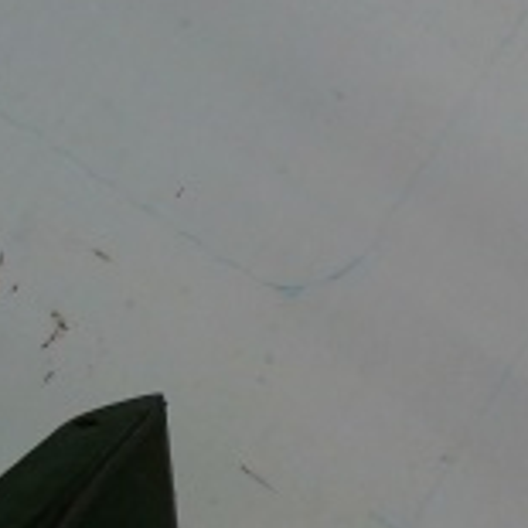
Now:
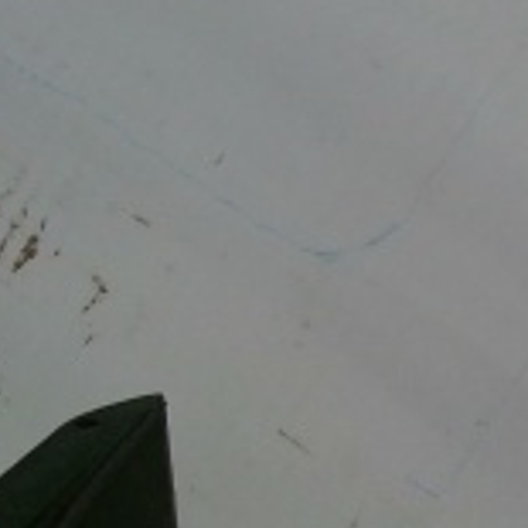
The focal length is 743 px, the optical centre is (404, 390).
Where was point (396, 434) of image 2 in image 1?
[361, 469]
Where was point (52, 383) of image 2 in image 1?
[12, 420]
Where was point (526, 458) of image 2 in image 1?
[491, 491]
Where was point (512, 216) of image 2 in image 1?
[476, 247]
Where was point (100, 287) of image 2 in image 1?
[59, 323]
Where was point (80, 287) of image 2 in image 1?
[39, 323]
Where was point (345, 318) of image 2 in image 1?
[309, 352]
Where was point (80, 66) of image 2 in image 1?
[36, 96]
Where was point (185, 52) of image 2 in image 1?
[144, 82]
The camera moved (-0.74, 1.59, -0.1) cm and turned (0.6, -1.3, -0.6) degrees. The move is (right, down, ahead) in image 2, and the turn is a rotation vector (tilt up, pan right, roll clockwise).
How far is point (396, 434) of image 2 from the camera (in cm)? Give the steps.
Match in image 1: (361, 469)
Lens distortion: small
Without the rotation = (361, 469) rotated by (-0.6, 1.3, 0.6) degrees = (377, 476)
Shift in y = 476 - 434 = 42 px
Pixels from centre = 476 - 390 = 86 px
Depth = (focal length * move down - pixels from centre * move ahead) / shift = (743 * 1.59 - 86 * (-0.1)) / 42 = (1181.37 - (-8.6)) / 42 = 1189.97 / 42 = 28.3 cm
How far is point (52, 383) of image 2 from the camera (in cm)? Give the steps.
Match in image 1: (12, 420)
Lens distortion: small
Without the rotation = (12, 420) rotated by (-0.6, 1.3, 0.6) degrees = (33, 423)
Shift in y = 423 - 383 = 40 px
Pixels from centre = 423 - 390 = 33 px
Depth = (focal length * move down - pixels from centre * move ahead) / shift = (743 * 1.59 - 33 * (-0.1)) / 40 = (1181.37 - (-3.3)) / 40 = 1184.67 / 40 = 29.6 cm
